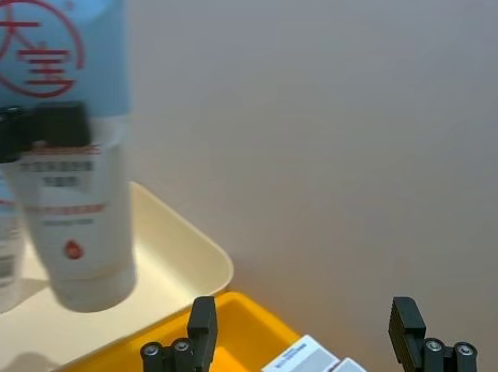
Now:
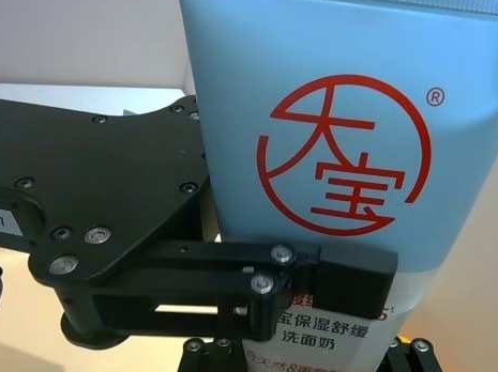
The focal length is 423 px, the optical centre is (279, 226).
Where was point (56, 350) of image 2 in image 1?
out of view
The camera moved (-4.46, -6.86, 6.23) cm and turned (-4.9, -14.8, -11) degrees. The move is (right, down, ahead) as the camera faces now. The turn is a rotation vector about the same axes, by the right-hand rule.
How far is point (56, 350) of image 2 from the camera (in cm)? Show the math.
Same point in image 1: out of view, so can't triangulate
Depth ≈ 34.5 cm
